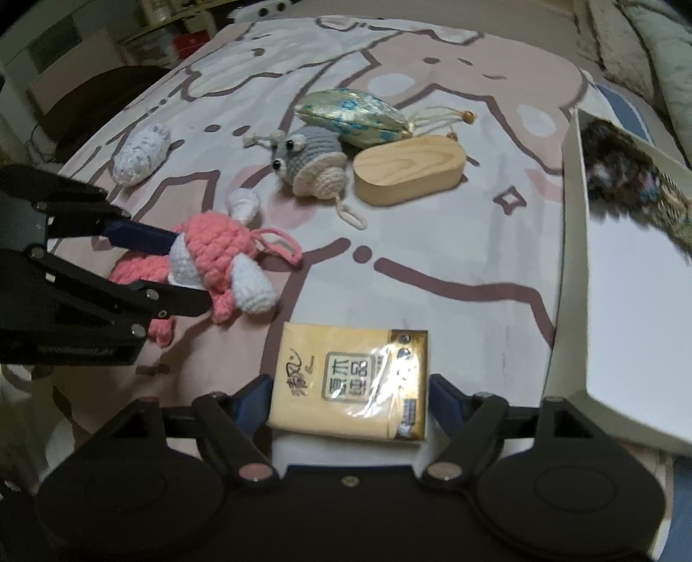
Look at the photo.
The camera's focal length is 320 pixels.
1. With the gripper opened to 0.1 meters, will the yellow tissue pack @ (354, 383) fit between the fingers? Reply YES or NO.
YES
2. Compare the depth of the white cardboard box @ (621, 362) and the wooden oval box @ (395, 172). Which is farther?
The wooden oval box is the farther one.
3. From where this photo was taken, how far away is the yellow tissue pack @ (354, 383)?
I'd say 12.9 centimeters.
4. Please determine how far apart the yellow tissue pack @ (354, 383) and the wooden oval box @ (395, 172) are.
15.7 centimeters
